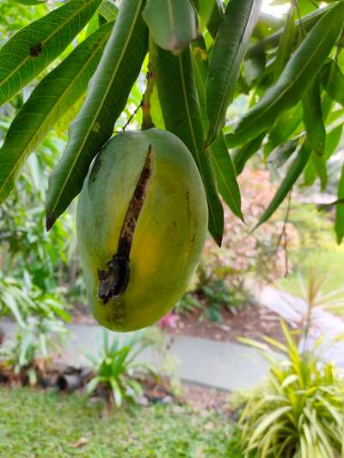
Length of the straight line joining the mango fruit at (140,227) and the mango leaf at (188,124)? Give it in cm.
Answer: 8.5
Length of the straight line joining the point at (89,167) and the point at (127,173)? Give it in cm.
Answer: 3.1
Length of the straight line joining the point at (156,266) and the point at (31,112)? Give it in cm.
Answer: 14.1
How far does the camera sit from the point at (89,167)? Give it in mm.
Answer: 462
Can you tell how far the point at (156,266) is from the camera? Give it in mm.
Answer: 443
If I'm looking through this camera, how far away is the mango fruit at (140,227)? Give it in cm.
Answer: 44.1
